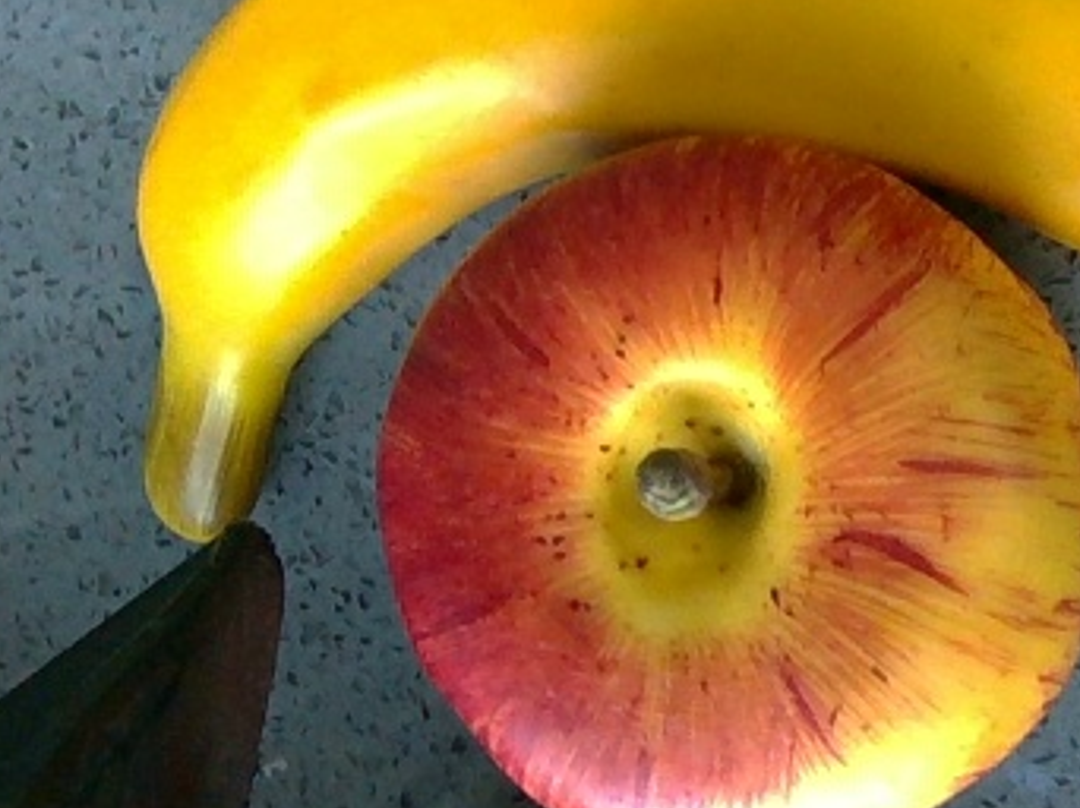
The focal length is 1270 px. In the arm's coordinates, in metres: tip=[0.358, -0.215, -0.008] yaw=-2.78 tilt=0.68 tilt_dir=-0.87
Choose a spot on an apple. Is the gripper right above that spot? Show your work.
Apple: at (731, 493)
Where the gripper would land: (781, 566)
Gap right in the picture ≈ -0.005 m
Gap up in the picture ≈ 0.005 m
Picture right, in the arm's axes = (cos(yaw), sin(yaw)) = (cos(-2.78), sin(-2.78)) = (-0.935, -0.354)
Picture up, in the arm's axes = (-sin(yaw), cos(yaw)) = (0.354, -0.935)
Move = gap right × picture right + gap up × picture up = -0.005 × (-0.935, -0.354) + 0.005 × (0.354, -0.935) = (0.006, -0.003) m
Goal = tip + move = (0.358, -0.215) + (0.006, -0.003) = (0.364, -0.218) m
Length of the move = √(0.006² + (-0.003)²) = 0.007 m
Lined up (within 0.02 m)? 0.007 < 0.02, so yes
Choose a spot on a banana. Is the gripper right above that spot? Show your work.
Banana: at (920, 67)
Where the gripper would land: (781, 566)
Gap right in the picture ≈ 0.010 m
Gap up in the picture ≈ 0.047 m
Picture right, in the arm's axes = (cos(yaw), sin(yaw)) = (cos(-2.78), sin(-2.78)) = (-0.935, -0.354)
Picture up, in the arm's axes = (-sin(yaw), cos(yaw)) = (0.354, -0.935)
Move = gap right × picture right + gap up × picture up = 0.010 × (-0.935, -0.354) + 0.047 × (0.354, -0.935) = (0.007, -0.047) m
Goal = tip + move = (0.358, -0.215) + (0.007, -0.047) = (0.365, -0.262) m
Length of the move = √(0.007² + (-0.047)²) = 0.048 m
Lined up (within 0.02 m)? 0.048 ≥ 0.02, so no
